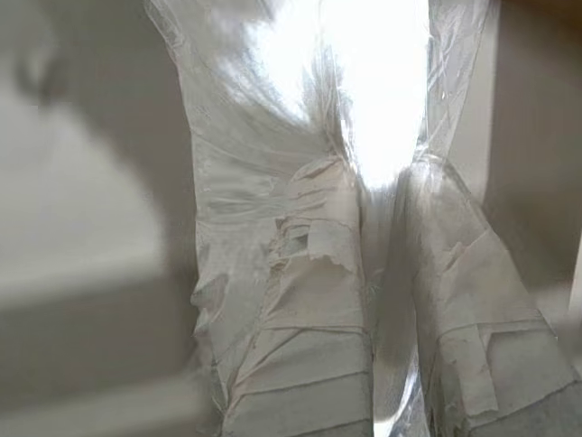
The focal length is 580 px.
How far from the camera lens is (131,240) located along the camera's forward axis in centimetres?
51.6

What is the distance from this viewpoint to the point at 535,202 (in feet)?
1.509

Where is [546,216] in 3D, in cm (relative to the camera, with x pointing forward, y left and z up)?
(44.6, -20.4, 0.2)

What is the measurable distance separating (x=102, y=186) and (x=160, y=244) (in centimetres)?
7.4

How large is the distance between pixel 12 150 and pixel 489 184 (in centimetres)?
40.4

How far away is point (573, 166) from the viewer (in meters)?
0.390

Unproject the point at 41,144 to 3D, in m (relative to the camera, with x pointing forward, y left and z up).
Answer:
(0.453, 0.188, 0.056)

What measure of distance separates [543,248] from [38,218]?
0.412 meters

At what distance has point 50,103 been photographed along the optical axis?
0.435 m

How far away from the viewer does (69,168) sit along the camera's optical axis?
46.7cm

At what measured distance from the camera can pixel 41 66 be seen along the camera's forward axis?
1.372 feet

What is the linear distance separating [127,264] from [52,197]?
88mm

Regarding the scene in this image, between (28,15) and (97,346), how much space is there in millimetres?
243

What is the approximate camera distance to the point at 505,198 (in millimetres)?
513

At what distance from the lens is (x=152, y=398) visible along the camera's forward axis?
16.25 inches

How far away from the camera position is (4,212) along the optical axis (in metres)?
0.481

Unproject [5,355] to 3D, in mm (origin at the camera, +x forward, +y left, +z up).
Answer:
(462, 216, -104)
